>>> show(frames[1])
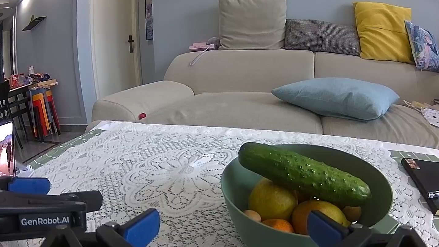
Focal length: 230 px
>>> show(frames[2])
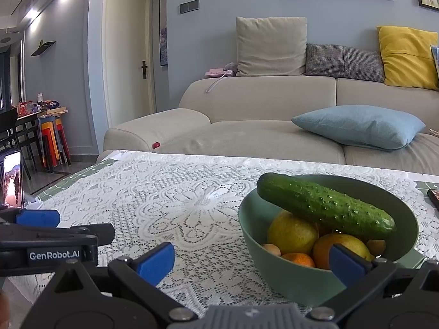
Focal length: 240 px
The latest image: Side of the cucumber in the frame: right.
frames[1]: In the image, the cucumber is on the right.
